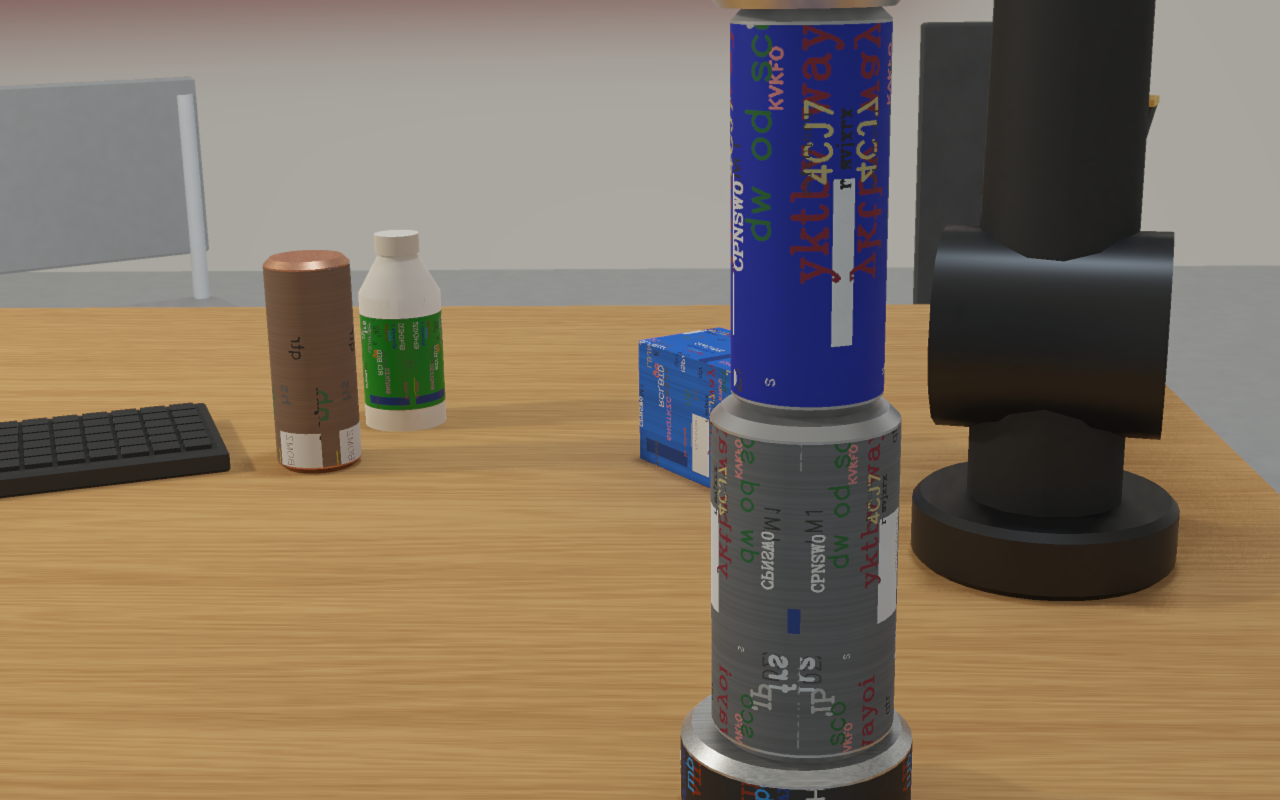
Question: Looking at this photo, what's the depth of the spot at <974, 271>, in millimetres?
Answer: About 798 mm

Question: Are the camera and the can at <312, 360> separated by more than 400 mm?
Answer: Yes

Question: Checking: how far is the bottle at <401, 338> from my camera right now, in millimetres?
Answer: About 1094 mm

Question: Find which of the spot at <792, 666> and the spot at <1172, 623> lies farther from the camera.
Answer: The spot at <1172, 623>

Question: Could you estimate how far the spot at <995, 448> is from the camera, in millimetres?
Answer: About 822 mm

Question: Where along the depth axis is the spot at <1109, 442>, counting from the camera, in millimetres?
Answer: About 811 mm

Question: Looking at this photo, what's the depth of the spot at <542, 323>, in millimetres?
Answer: About 1439 mm

Question: Give the depth of the spot at <763, 748> relative to the camera. Report lengths in millimetres.
Answer: About 567 mm

